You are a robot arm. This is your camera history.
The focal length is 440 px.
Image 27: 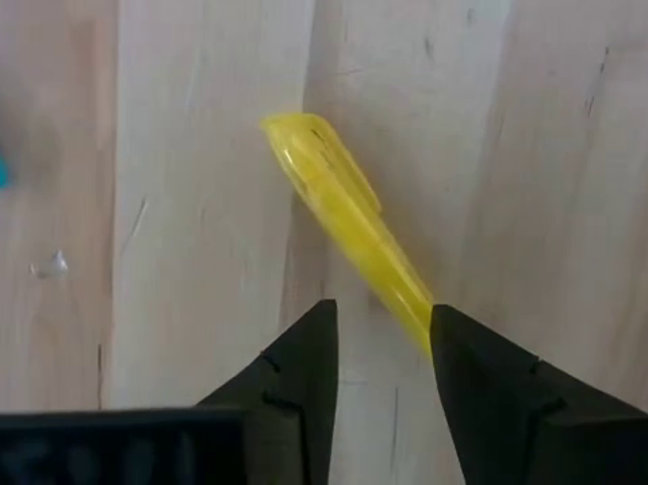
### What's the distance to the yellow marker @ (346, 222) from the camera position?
10.7 centimeters.

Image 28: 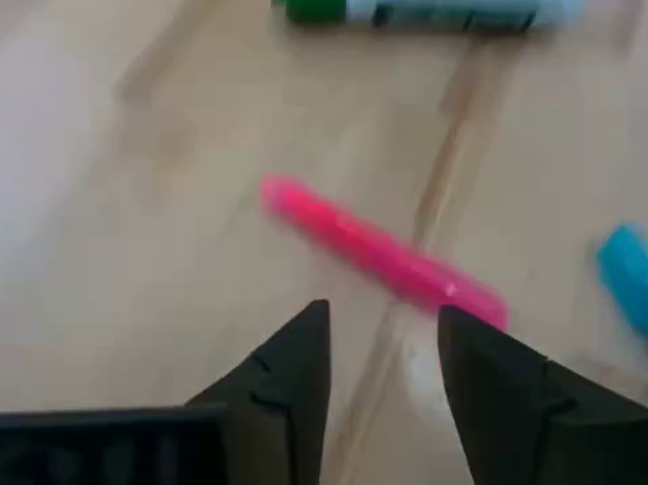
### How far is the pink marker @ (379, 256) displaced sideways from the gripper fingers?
Left 0.1 centimeters.

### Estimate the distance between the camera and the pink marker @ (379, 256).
13.9 centimeters.

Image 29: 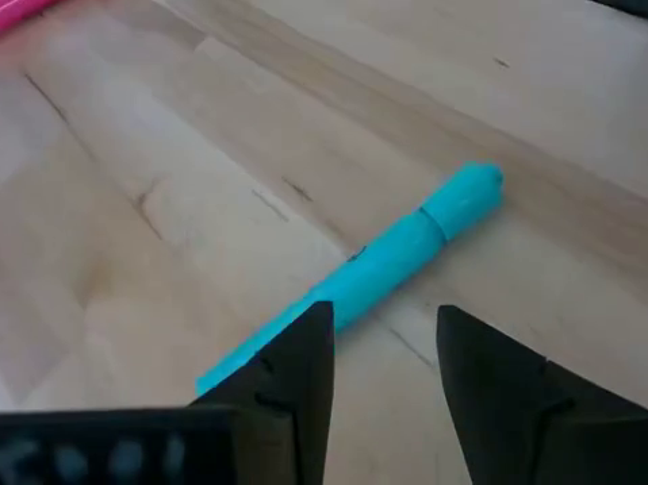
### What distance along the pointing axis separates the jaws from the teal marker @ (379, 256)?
3.6 centimeters.

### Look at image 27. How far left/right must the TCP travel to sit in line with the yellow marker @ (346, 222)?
Left 1.1 centimeters.

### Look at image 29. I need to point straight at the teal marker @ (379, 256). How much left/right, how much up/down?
Left 0.1 centimeters, up 0.4 centimeters.

